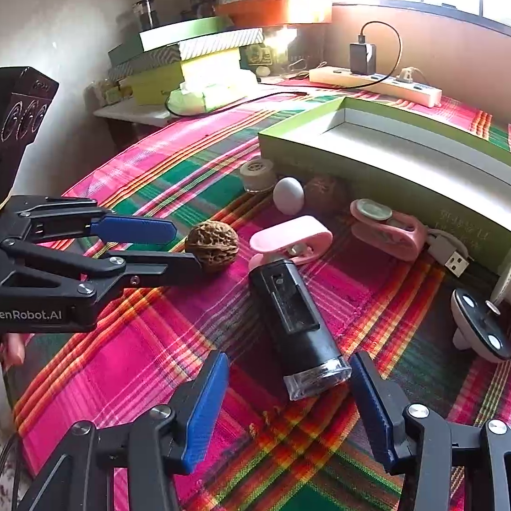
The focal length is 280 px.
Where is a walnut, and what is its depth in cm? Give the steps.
Position in the image: (213, 241)
Edge pixels: (195, 225), (231, 263)
Span in pixels = √((231 - 195)² + (263 - 225)²) = 52 px
Real span ≈ 3.0 cm
Depth = focal length × real span / span in pixels = 280 × 3.0 / 52 = 16.2 cm
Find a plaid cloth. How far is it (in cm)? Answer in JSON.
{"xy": [289, 490], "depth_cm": 9.4}
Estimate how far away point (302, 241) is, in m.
0.148
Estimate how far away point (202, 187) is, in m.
0.231
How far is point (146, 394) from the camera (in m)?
0.123
